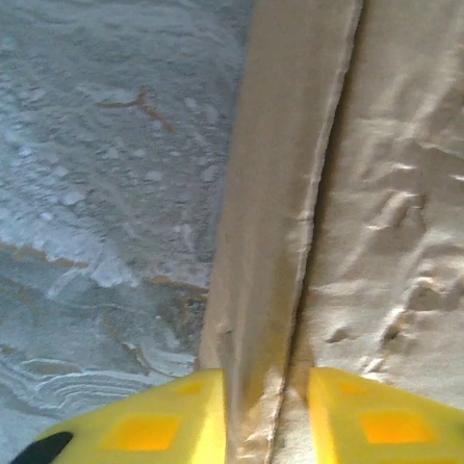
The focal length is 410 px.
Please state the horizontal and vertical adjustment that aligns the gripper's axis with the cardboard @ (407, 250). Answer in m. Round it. 0.03m to the right; 0.03m up
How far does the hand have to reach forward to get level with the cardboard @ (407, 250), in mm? 14mm
